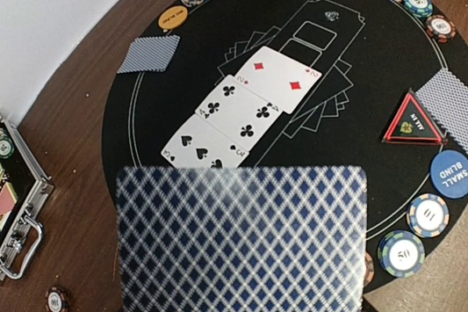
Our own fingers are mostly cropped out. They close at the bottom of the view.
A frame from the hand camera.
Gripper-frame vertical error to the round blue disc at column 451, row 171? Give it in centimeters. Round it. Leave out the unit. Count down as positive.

3

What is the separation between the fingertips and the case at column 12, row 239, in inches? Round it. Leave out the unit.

16

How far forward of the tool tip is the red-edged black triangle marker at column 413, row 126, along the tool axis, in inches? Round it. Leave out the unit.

7

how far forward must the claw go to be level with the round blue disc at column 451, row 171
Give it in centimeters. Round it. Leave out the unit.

14

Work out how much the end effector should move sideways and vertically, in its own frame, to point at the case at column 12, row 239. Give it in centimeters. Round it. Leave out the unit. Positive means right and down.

[-32, 16]

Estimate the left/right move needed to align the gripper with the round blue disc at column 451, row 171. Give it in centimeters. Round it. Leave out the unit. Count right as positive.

20

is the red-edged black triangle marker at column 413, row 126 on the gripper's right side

yes

